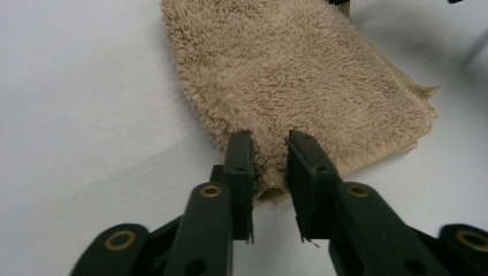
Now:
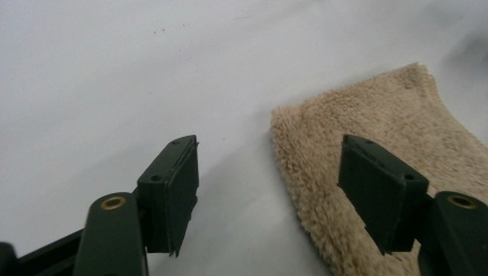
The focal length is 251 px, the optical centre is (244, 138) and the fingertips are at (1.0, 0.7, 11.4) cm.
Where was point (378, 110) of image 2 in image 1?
[281, 2]
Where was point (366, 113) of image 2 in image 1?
[268, 2]
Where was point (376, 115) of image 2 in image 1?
[278, 6]
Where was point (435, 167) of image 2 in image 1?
[324, 57]
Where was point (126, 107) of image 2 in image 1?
out of view
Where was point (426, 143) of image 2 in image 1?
[320, 34]
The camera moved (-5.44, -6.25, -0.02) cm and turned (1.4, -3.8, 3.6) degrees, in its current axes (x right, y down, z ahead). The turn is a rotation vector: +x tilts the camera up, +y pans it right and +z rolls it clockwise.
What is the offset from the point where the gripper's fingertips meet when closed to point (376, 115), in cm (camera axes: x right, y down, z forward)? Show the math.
In image 1: (278, 6)
Lens distortion: small
With the camera's turn undone = (278, 6) rotated by (-1.4, 3.8, -3.6) degrees = (286, 10)
Disparity in y = 10 - 115 = -105 px
Pixels from centre = 10 - 138 = -128 px
Depth = (focal length × move down - pixels from centre × move ahead) / disparity = (251 × (-6.25) - (-128) × (-0.02)) / (-105) = (-1568.75 - 2.56) / (-105) = -1571.31 / (-105) = 15.0 cm
Right of the camera = (x - centre x) × depth / focal length = (376 - 244) × 15.0 / 251 = 7.9 cm
Down from the camera = (y - centre y) × depth / focal length = (115 - 138) × 15.0 / 251 = -1.4 cm
Offset = (right, down, depth) - fingertips = (7.9, -1.4, 15.0) - (1.0, 0.7, 11.4) = (6.9, -2.1, 3.6) cm
Would the fingertips close on that exact spot? no
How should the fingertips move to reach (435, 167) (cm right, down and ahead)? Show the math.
In image 1: (324, 57)
Lens distortion: small
With the camera's turn undone = (324, 57) rotated by (-1.4, 3.8, -3.6) degrees = (337, 56)
Disparity in y = 56 - 167 = -111 px
Pixels from centre = 56 - 138 = -82 px
Depth = (focal length × move down - pixels from centre × move ahead) / disparity = (251 × (-6.25) - (-82) × (-0.02)) / (-111) = (-1568.75 - 1.64) / (-111) = -1570.39 / (-111) = 14.1 cm
Right of the camera ≈ 10.9 cm
Down from the camera ≈ 1.7 cm
Offset = (right, down, depth) - fingertips = (10.9, 1.7, 14.1) - (1.0, 0.7, 11.4) = (9.9, 1.0, 2.7) cm
Would the fingertips close on that exact spot? no
